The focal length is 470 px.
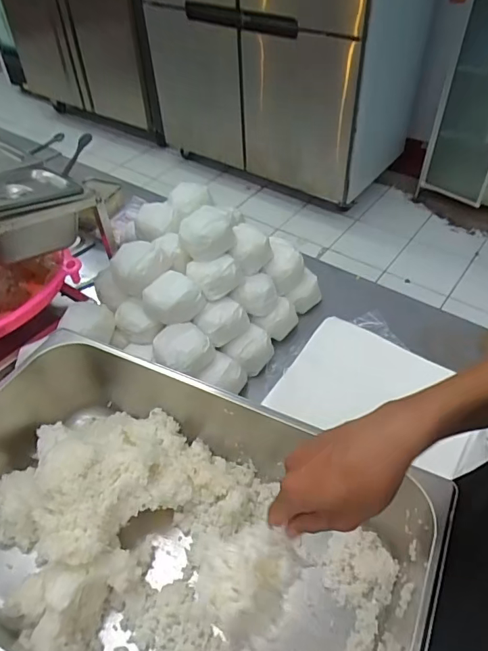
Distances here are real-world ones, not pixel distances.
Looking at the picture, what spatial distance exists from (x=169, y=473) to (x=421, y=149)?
2.480 m

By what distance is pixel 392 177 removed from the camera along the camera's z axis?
2.570 metres

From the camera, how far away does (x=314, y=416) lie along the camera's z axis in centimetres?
67.7

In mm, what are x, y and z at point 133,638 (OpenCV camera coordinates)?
(-119, 337, 510)

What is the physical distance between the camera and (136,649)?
1.658 feet

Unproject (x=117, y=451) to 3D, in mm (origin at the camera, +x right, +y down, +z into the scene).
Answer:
(-157, 156, 586)

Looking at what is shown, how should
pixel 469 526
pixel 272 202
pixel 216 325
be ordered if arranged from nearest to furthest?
pixel 469 526
pixel 216 325
pixel 272 202

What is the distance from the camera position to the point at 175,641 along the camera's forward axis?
502 mm

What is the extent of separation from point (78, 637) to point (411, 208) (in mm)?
2525

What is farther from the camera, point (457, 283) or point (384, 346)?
point (457, 283)

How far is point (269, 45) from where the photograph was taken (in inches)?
82.82

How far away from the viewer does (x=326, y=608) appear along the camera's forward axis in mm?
524

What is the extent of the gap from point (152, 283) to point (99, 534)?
1.145 feet

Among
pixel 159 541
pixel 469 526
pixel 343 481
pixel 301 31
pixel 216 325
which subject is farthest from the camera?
pixel 301 31

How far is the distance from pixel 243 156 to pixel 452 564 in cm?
250.7

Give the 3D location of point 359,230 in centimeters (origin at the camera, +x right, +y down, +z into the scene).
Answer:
(59.9, -49.3, 246.0)

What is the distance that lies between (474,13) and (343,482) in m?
2.126

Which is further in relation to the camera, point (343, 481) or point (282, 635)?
point (282, 635)

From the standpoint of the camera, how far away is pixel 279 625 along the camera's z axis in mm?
516

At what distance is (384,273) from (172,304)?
65.38 inches

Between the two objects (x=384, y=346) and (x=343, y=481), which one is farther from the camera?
(x=384, y=346)

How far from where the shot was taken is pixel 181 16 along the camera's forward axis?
7.295ft

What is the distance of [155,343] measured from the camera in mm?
708
